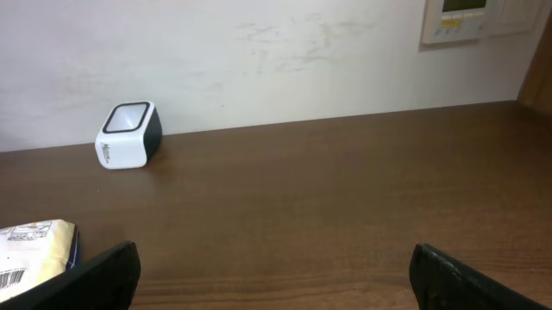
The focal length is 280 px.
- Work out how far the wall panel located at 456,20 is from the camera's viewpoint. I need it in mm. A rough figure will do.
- 544 millimetres, roughly.
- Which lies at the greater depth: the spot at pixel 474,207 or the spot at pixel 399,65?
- Looks like the spot at pixel 399,65.
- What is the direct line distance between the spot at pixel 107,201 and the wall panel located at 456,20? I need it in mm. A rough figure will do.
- Around 711 millimetres.
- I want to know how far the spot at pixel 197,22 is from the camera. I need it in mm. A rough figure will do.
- It's about 529 millimetres away.
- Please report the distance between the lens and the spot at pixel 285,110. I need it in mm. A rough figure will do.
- 625 millimetres.
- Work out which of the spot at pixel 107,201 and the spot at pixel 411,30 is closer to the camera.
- It looks like the spot at pixel 107,201 is nearer.
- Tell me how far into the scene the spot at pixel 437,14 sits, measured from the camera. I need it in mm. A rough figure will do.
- Depth: 537 millimetres.
